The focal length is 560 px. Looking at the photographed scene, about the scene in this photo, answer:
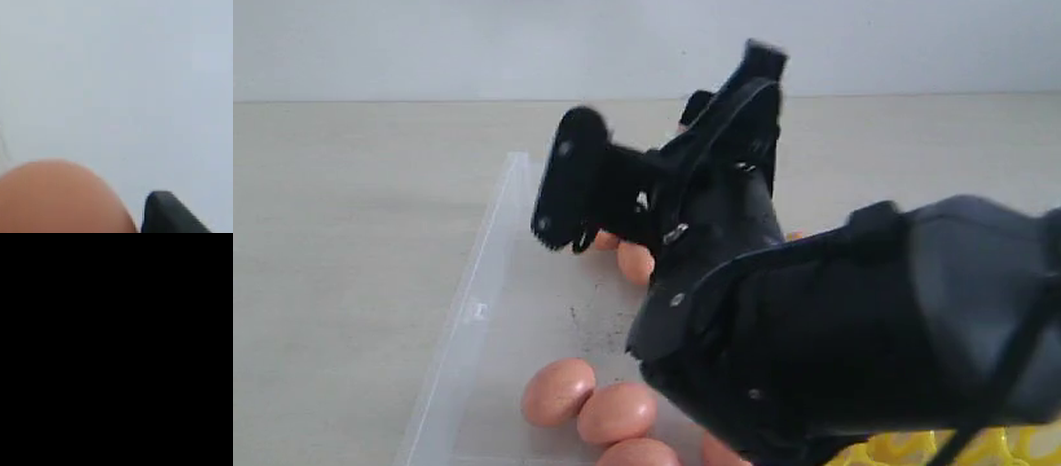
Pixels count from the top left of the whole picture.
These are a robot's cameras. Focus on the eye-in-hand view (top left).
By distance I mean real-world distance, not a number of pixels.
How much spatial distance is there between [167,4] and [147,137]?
0.135m

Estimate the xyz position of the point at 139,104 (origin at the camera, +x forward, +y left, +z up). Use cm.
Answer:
(51.4, -2.0, 1.1)

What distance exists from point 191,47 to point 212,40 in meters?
0.018

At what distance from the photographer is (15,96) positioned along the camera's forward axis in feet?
1.739

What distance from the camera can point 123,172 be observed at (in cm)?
56.0

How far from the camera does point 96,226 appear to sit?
4.04 inches

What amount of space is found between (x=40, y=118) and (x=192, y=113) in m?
0.143

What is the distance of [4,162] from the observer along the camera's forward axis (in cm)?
51.9

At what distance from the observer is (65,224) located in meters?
0.101

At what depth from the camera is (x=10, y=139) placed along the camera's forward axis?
0.544 meters

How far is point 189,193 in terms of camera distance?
55.7 centimetres

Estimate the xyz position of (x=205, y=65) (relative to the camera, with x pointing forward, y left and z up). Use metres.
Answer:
(0.480, -0.073, 0.043)

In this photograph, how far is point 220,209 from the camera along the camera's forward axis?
22.03 inches

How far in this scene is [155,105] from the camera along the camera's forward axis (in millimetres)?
511

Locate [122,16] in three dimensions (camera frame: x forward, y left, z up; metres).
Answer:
(0.470, -0.005, 0.084)

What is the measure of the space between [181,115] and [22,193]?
0.415m

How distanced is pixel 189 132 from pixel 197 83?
0.169ft
